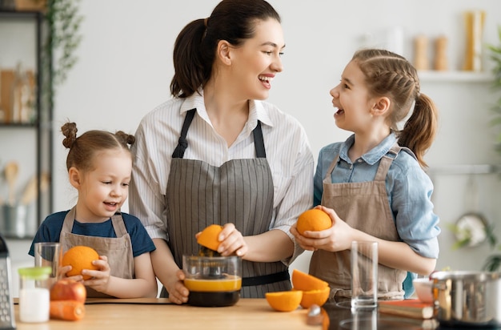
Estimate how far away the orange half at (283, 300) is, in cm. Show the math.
Edge pixels: (266, 299), (302, 296)
Real size ≈ 7.9 cm
Size in the image = √((302 − 266)² + (299 − 296)²) = 36 px
Focal length ≈ 1020 px
Distance from the camera = focal length × real size ÷ size in the image = 1020 × 7.9 ÷ 36 = 223.8 cm
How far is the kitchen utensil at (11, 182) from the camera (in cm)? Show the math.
Edge pixels: (13, 161), (8, 203)
Real size ≈ 19.5 cm
Size in the image = √((13 − 8)² + (203 − 161)²) = 42 px
Distance from the camera = focal length × real size ÷ size in the image = 1020 × 19.5 ÷ 42 = 473.6 cm
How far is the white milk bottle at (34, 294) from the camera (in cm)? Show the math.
Edge pixels: (34, 267), (34, 322)
Real size ≈ 11.4 cm
Size in the image = 322 − 267 = 55 px
Distance from the camera = focal length × real size ÷ size in the image = 1020 × 11.4 ÷ 55 = 211.4 cm
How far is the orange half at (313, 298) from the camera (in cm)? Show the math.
Edge pixels: (301, 301), (329, 295)
Real size ≈ 6.4 cm
Size in the image = √((329 − 301)² + (301 − 295)²) = 29 px
Distance from the camera = focal length × real size ÷ size in the image = 1020 × 6.4 ÷ 29 = 225.1 cm
